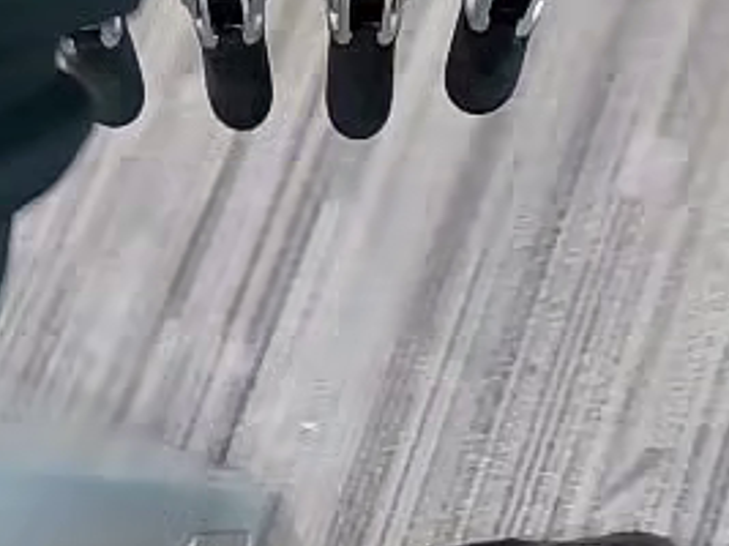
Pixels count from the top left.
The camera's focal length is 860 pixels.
Q: From the camera, how far is the surface at (634,457)? No need to be exact.
A: 550 mm
Q: Not the pixel distance, the real one: how far is the surface at (582,402) from the surface at (531,432)? No need to be exact.
A: 38 mm
Q: When you look at this photo, can you tell me which of the two, the surface at (236,197) or the surface at (582,402), is positioned farther away from the camera that took it?
A: the surface at (236,197)
Q: How much distance lies between the surface at (64,528) and the surface at (301,88), point to point? No need to be exact.
A: 416 mm
Q: The surface at (64,528) is how far from the camera? No need to be exact.
A: 344 mm
Q: depth check: the surface at (531,432) beyond the surface at (301,88)? (yes/no)
A: no
